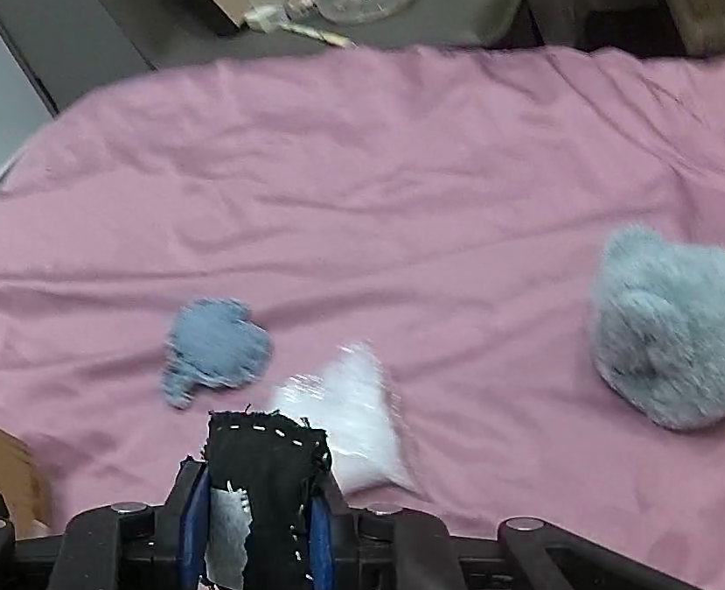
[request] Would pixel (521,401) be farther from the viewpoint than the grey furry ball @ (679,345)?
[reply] yes
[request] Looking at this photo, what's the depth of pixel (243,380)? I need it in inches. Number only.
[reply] 13.7
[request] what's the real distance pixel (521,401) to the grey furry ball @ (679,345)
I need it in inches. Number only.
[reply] 3.3
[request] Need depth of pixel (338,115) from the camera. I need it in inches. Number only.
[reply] 19.7
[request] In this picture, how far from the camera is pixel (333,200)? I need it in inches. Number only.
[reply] 17.3
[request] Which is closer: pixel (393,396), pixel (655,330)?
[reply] pixel (655,330)
